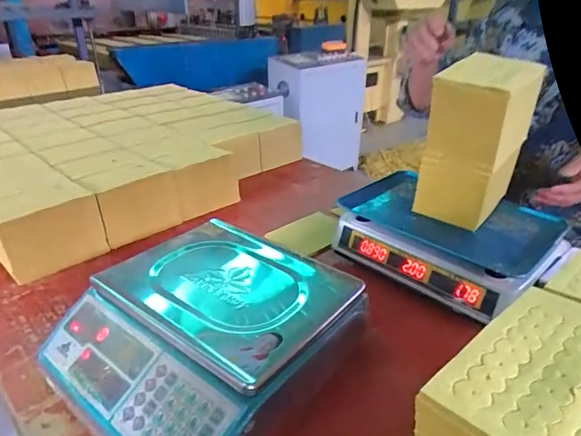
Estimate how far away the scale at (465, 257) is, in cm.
80.8
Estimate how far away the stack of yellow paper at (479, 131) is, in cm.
73.8
